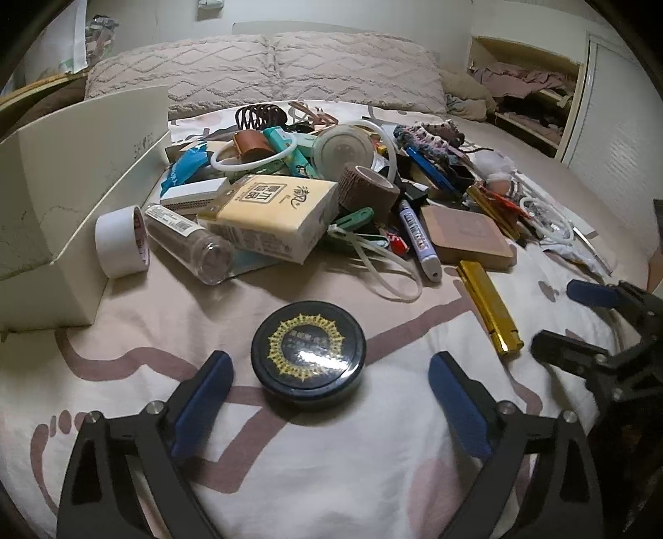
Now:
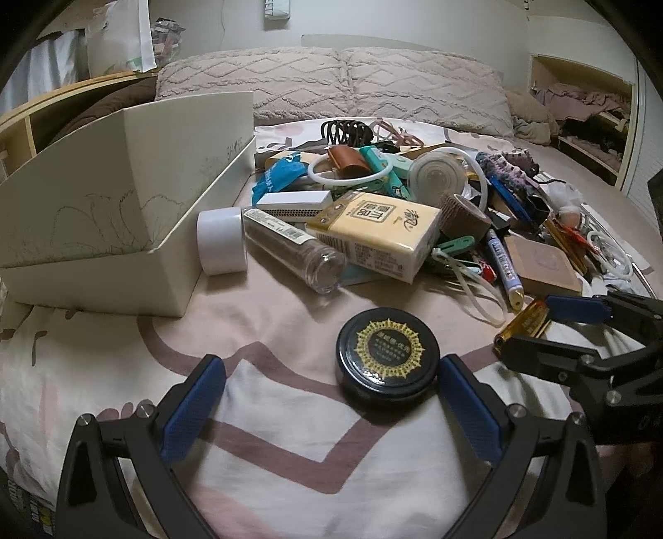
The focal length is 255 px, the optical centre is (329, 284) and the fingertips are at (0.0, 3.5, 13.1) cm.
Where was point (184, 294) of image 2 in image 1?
[91, 301]
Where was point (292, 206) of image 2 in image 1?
[191, 197]
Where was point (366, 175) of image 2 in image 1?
[267, 156]
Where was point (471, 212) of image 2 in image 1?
[374, 182]
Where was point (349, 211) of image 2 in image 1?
[239, 195]
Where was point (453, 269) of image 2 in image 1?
[353, 244]
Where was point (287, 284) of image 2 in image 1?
[182, 279]
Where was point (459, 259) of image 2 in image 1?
[361, 233]
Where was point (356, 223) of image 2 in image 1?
[243, 207]
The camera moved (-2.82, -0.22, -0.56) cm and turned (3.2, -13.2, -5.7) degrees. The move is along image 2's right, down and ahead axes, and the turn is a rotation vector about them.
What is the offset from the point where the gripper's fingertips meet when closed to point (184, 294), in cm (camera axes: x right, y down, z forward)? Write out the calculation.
Same point in image 1: (91, 301)
Lens distortion: too large to triangulate
Depth by eye ≈ 13.6 cm
Right of the camera ≈ -8.8 cm
Down from the camera ≈ 0.6 cm
Offset = (right, down, depth) - fingertips = (-8.8, 0.6, 13.6) - (0.0, 3.5, 13.1) = (-8.8, -2.9, 0.5) cm
Between the fingers? no
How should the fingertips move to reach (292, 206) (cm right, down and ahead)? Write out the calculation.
Same point in image 1: (191, 197)
Lens distortion: too large to triangulate
Depth by eye ≈ 19.4 cm
Right of the camera ≈ -2.9 cm
Down from the camera ≈ -6.2 cm
Offset = (right, down, depth) - fingertips = (-2.9, -6.2, 19.4) - (0.0, 3.5, 13.1) = (-2.9, -9.7, 6.3) cm
Between the fingers? no
